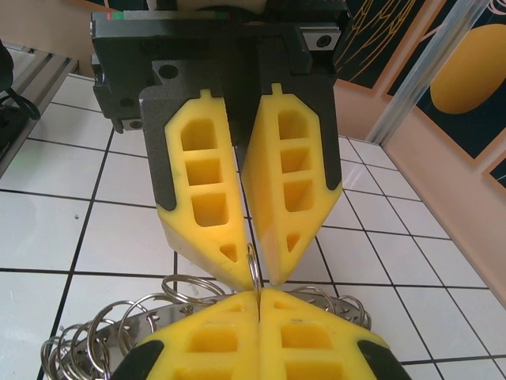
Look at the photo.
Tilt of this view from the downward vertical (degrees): 52
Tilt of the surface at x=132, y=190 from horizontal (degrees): 0
